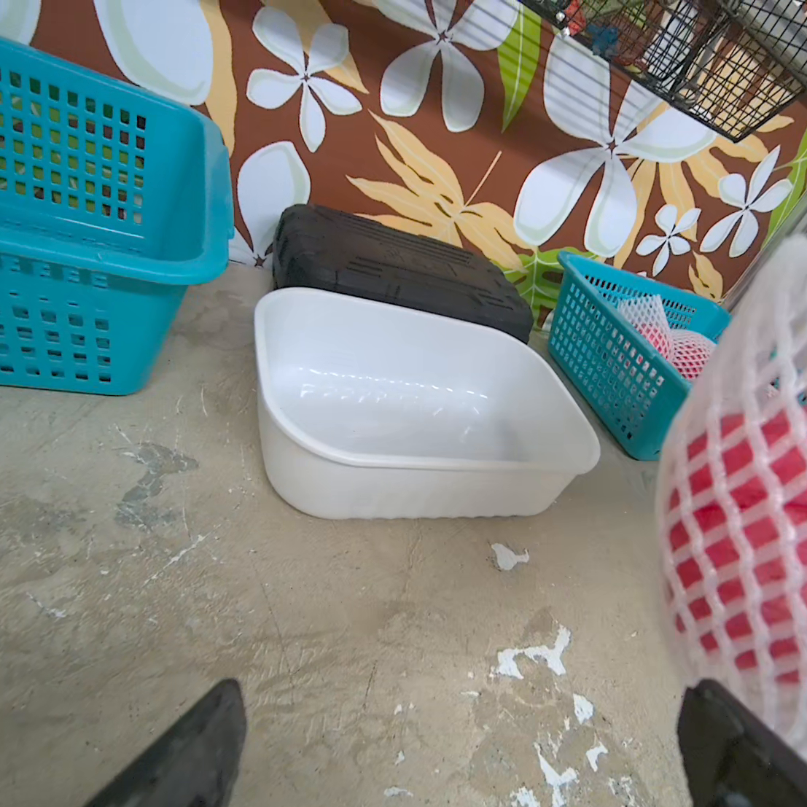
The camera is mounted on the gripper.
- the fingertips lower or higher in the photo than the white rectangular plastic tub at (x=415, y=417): lower
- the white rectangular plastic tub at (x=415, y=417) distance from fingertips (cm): 32
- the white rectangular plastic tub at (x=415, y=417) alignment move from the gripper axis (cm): left: 4, then down: 9
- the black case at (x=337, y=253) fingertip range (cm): 38
